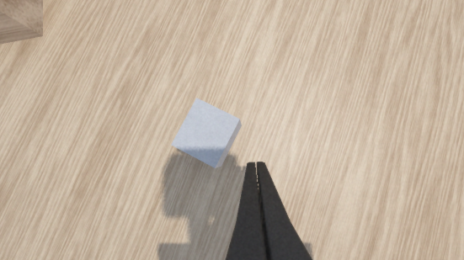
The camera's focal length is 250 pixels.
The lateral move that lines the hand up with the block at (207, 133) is 2.6 cm left.
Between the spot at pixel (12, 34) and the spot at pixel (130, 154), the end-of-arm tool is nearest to the spot at pixel (130, 154).
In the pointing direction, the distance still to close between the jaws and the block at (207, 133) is 2.7 cm.
